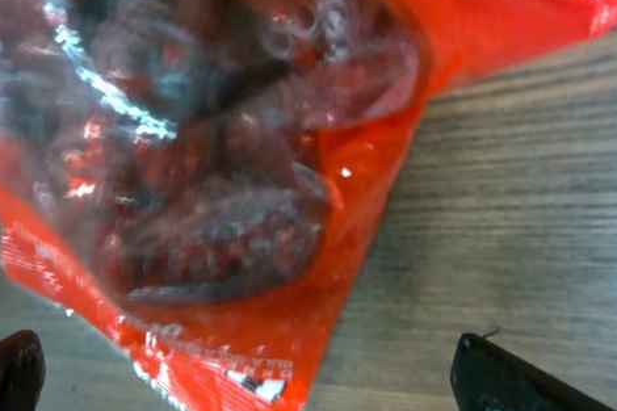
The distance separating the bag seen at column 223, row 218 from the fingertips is 3 cm.
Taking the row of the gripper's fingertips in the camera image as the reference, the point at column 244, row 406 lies below it.
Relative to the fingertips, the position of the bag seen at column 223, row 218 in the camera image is higher.
